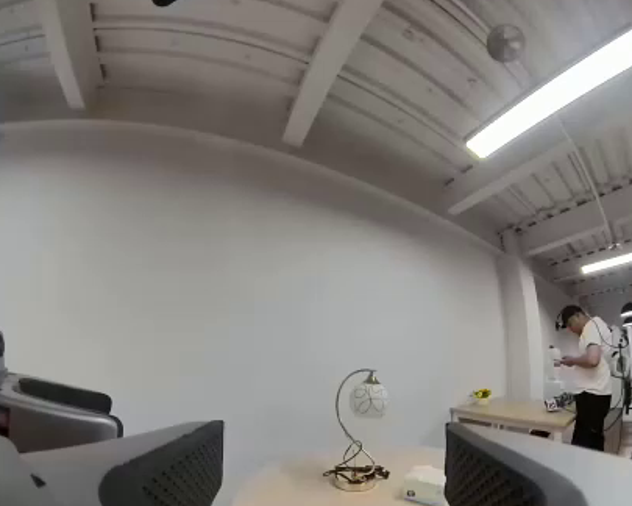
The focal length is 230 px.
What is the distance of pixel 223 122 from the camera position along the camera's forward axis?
1.60 m

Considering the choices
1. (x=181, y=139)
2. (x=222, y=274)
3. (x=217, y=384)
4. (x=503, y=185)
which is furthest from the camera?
(x=503, y=185)

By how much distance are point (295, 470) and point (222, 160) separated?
71.58 inches

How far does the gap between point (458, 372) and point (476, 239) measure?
5.332 feet

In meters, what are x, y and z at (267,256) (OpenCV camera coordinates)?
(-0.304, 0.021, 1.479)

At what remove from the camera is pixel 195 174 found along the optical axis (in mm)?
1481

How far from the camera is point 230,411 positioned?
3.521ft

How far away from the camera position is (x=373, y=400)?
0.61 m

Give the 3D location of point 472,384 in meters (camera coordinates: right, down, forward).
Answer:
(1.622, 1.305, 1.882)

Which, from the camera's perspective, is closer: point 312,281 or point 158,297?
point 158,297

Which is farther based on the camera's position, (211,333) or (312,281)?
(312,281)

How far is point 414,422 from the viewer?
1478mm

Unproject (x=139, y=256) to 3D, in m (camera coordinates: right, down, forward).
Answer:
(-0.996, -0.014, 1.186)

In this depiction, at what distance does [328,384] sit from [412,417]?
2.786ft

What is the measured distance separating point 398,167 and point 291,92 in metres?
1.17

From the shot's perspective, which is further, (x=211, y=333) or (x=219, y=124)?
(x=219, y=124)

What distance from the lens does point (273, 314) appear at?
1367 mm

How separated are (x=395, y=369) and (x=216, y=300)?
135.4 centimetres

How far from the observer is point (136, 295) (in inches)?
43.72

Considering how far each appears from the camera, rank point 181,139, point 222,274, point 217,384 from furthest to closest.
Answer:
point 181,139, point 222,274, point 217,384

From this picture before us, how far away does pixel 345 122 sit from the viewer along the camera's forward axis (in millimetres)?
1881

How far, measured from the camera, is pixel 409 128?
1870mm

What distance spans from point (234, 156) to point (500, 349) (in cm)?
343.7
